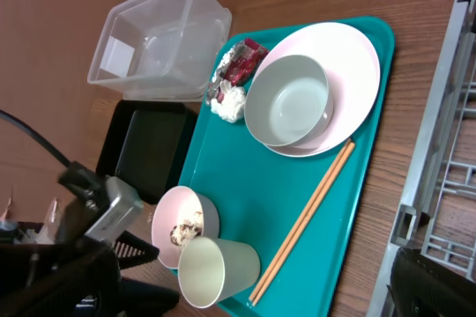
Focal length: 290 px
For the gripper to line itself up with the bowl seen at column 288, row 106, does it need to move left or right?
Right.
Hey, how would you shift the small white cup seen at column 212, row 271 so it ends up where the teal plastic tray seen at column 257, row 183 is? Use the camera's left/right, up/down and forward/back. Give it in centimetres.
6 cm right, 10 cm up, 7 cm forward.
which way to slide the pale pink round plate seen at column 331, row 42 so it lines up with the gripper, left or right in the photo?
Left.
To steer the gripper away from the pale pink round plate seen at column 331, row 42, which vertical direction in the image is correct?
Down.
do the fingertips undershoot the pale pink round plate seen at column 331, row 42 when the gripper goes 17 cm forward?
Yes.
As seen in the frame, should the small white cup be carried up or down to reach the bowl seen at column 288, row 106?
Up.
